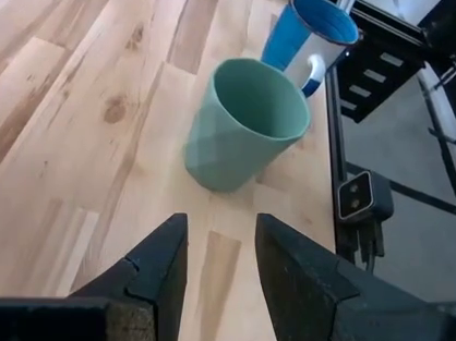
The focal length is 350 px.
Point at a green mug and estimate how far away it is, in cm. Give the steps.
Position in the image: (253, 117)
Edges: (185, 163), (287, 79)
Size in pixels = √((287 − 185)² + (163 − 79)²) = 132 px
Real size ≈ 11.9 cm
Depth = focal length × real size / size in pixels = 350 × 11.9 / 132 = 31.6 cm
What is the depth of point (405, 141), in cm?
211.8
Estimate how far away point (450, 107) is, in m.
2.470
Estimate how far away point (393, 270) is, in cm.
153.5
